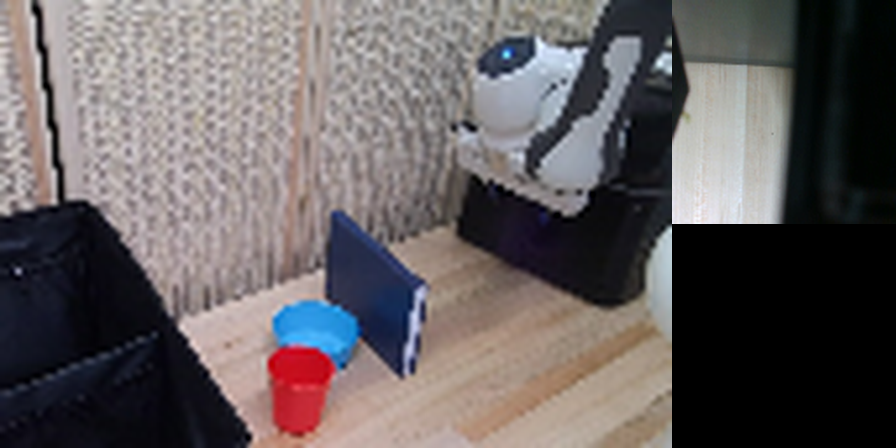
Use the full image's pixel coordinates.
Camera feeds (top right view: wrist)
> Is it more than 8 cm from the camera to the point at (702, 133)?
Yes
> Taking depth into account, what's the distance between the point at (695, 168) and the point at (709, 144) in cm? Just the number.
1.8
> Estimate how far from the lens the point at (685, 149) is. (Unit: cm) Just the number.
17.3
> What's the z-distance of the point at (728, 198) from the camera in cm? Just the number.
17.2
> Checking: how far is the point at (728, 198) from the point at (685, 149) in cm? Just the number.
4.5
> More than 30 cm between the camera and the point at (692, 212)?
No
